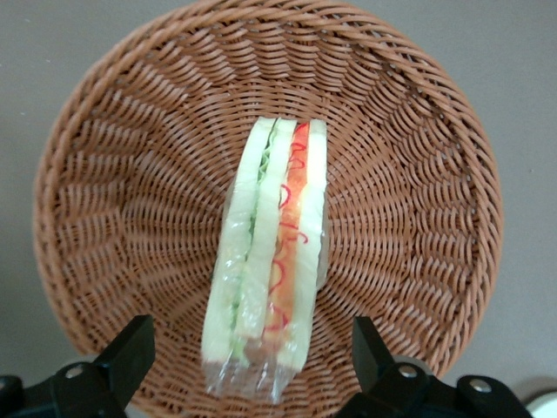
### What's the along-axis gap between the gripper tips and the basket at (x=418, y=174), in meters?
roughly 0.085 meters

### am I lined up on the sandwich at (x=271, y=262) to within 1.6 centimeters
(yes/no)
no

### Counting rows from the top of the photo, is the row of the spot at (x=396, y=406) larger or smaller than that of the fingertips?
larger

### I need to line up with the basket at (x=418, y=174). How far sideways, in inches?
right: 4.3 inches

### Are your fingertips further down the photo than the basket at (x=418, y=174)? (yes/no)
yes

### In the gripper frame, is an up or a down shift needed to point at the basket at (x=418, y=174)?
up

